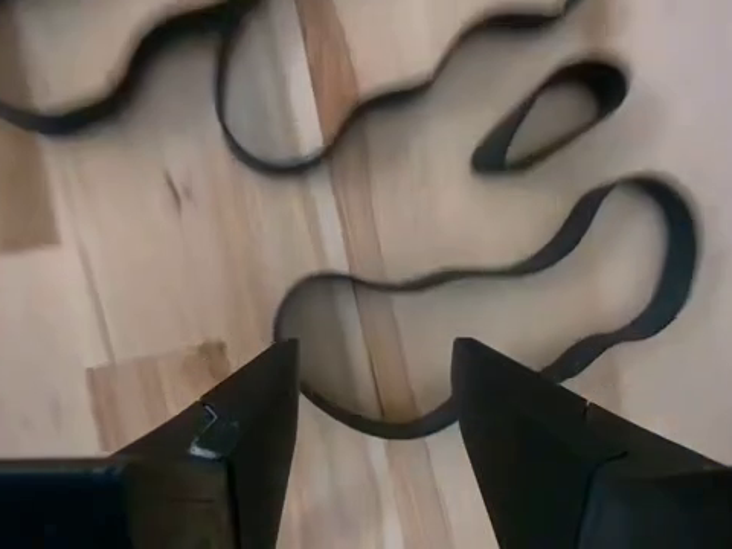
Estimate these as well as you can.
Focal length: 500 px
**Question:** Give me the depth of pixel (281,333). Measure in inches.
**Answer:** 6.4

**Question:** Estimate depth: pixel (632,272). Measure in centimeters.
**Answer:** 18.6

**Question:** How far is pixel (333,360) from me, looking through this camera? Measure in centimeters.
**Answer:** 16.5

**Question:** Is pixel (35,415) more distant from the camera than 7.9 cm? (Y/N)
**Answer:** Y.

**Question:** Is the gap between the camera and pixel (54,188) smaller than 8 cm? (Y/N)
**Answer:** N.

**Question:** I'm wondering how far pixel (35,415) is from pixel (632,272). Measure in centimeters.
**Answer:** 20.9

